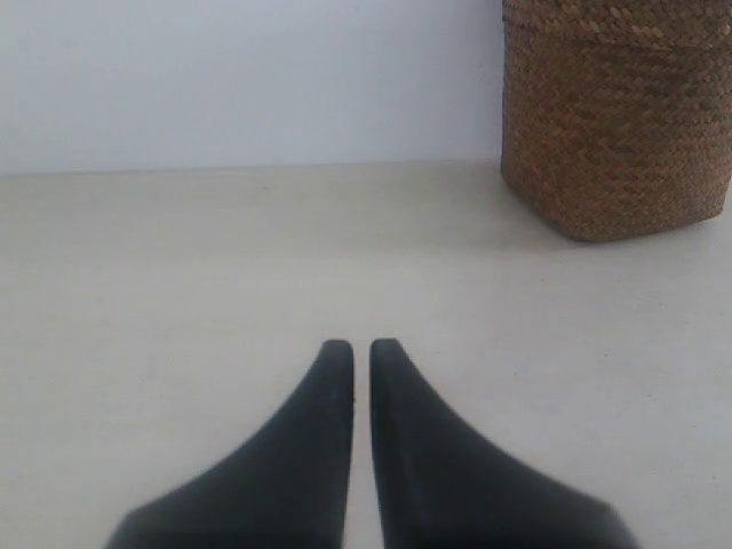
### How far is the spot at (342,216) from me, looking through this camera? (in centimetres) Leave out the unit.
57.3

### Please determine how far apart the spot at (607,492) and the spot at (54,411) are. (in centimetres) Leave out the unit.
33.1

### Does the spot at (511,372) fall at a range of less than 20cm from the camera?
No.

